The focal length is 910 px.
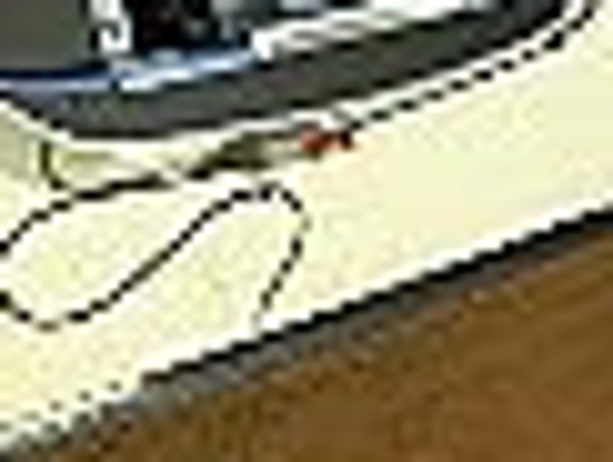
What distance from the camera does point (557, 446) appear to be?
1.16 m

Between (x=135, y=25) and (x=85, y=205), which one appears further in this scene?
(x=85, y=205)

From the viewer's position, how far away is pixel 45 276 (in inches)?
30.89

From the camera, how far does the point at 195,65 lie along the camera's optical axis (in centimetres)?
39.9

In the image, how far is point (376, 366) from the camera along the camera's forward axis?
983mm

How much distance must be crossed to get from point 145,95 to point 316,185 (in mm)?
475

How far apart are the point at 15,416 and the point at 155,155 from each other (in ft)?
1.35

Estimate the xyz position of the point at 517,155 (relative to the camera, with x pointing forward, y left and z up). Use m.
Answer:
(0.981, -0.228, 0.080)

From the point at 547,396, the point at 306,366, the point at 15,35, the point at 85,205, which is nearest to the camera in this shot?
the point at 15,35

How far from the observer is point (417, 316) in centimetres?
98.8

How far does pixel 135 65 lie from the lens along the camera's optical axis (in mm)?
398

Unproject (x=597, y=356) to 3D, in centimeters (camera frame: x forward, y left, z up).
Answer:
(113.9, -37.2, -16.1)

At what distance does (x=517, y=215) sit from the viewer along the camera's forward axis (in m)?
1.01

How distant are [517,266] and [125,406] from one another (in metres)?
0.46

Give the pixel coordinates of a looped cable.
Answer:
(155,246)

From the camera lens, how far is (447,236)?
3.198 feet

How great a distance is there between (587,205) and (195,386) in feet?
1.67

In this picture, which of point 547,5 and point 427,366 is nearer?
point 547,5
